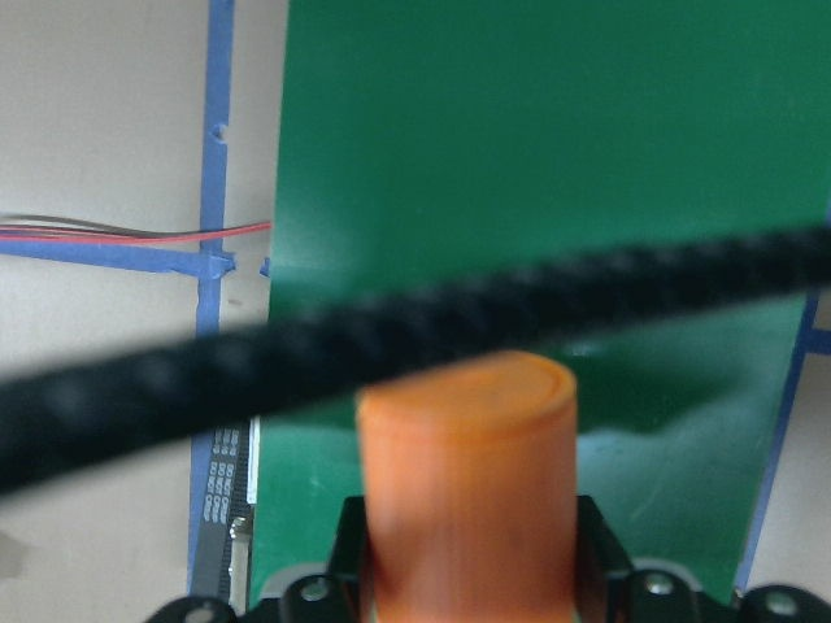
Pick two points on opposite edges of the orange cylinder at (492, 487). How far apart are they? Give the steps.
Real span: about 4.8 cm
Endpoints: (365, 487), (574, 487)
Span in the image = 574 - 365 = 209 px
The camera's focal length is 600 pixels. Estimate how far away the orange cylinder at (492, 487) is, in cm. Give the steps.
Distance = focal length * real span / span in the image = 600 * 4.8 / 209 = 13.8 cm
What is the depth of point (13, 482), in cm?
11.3
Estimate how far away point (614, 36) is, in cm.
15.9
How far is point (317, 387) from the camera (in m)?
0.14
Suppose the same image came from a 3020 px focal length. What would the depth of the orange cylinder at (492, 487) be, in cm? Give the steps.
Distance = focal length * real span / span in the image = 3020 * 4.8 / 209 = 69.4 cm
